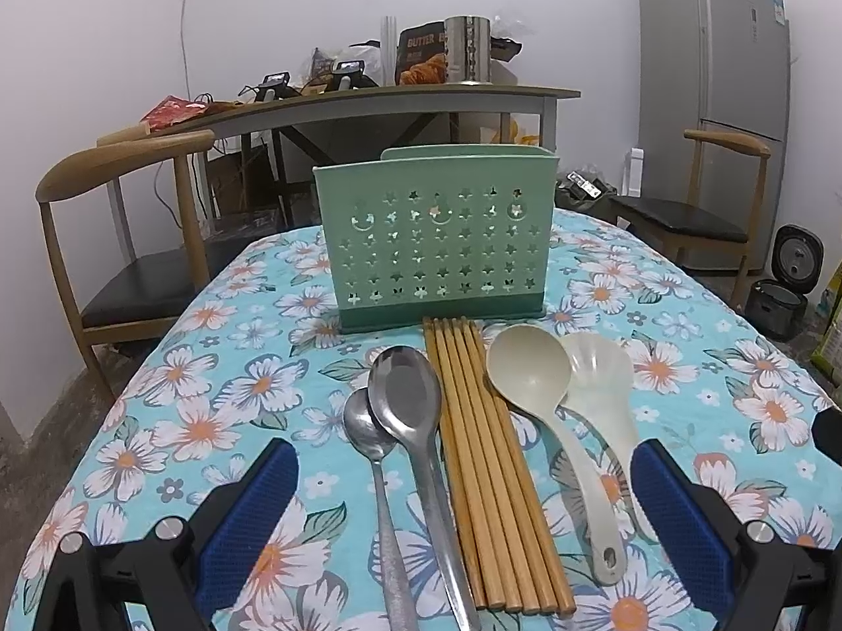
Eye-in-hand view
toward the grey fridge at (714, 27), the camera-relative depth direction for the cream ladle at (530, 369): farther
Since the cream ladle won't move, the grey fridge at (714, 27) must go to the left in the image to meet it.
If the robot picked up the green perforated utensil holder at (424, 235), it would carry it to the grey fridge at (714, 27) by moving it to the right in the frame.
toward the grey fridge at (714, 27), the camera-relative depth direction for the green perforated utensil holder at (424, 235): farther
